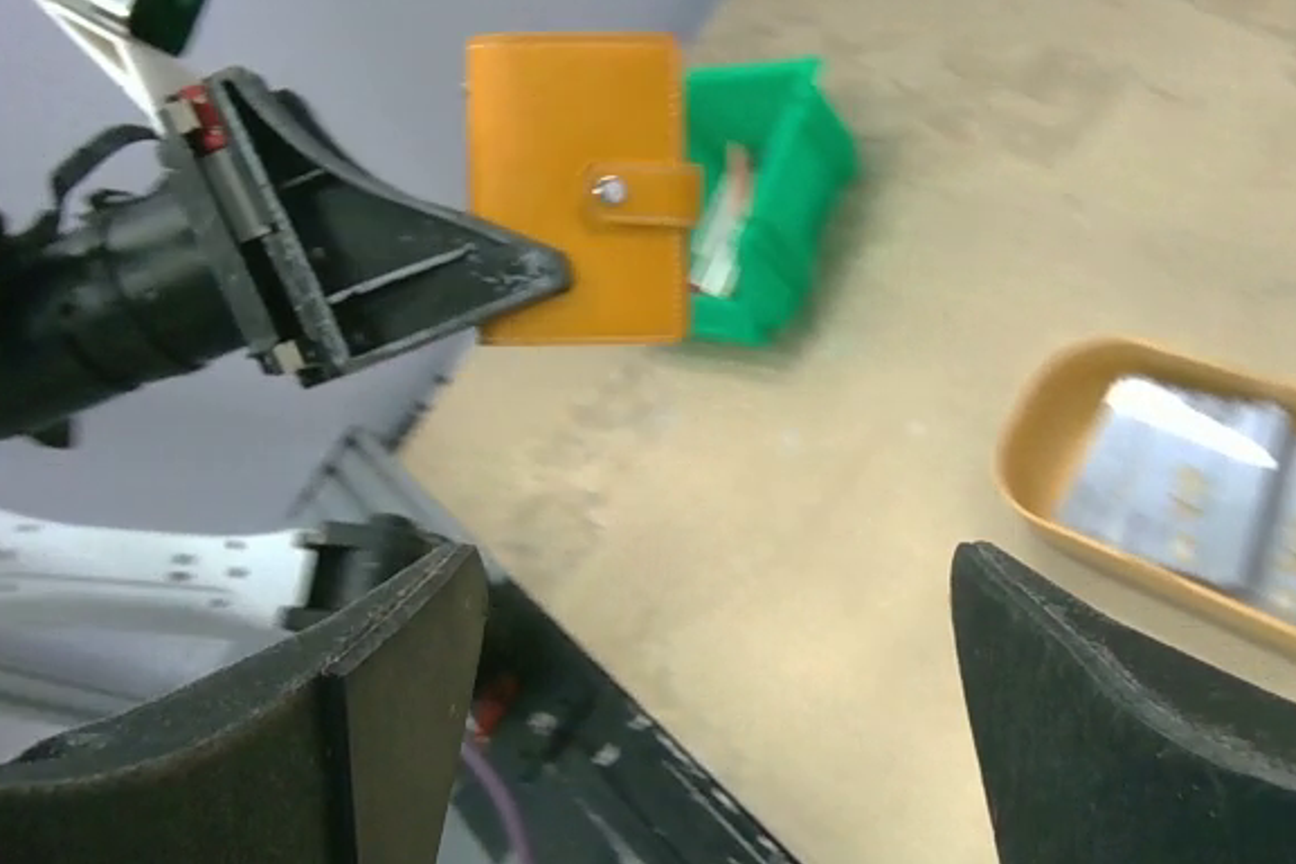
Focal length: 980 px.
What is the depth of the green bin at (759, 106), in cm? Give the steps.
Physical span ≈ 17.6 cm
Opposite edges: (770, 64), (775, 336)
Span in the image = √((775 - 770)² + (336 - 64)²) = 272 px
Distance from the camera = focal length · physical span / span in the image = 980 · 17.6 / 272 = 63.4 cm
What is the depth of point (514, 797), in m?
0.597
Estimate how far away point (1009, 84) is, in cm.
62.5
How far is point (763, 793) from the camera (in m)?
0.518
